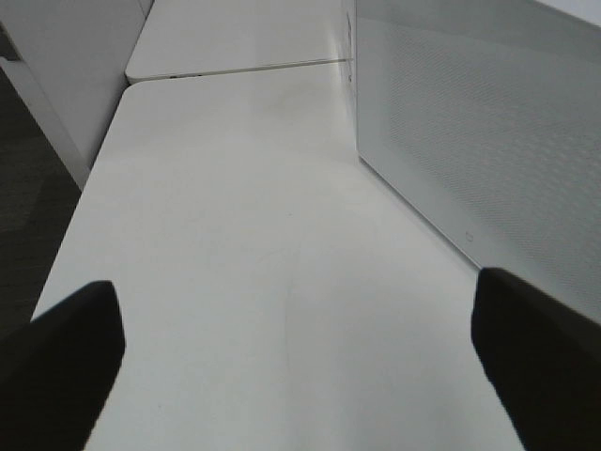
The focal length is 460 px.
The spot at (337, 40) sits 29.7 inches from the camera.
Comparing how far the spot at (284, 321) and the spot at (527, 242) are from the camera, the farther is the spot at (284, 321).
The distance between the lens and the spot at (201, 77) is 28.5 inches.
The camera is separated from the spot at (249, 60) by 29.1 inches.
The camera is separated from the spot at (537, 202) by 13.1 inches.
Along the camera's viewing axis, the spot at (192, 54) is 30.4 inches out.
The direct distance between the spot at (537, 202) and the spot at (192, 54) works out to 24.1 inches.
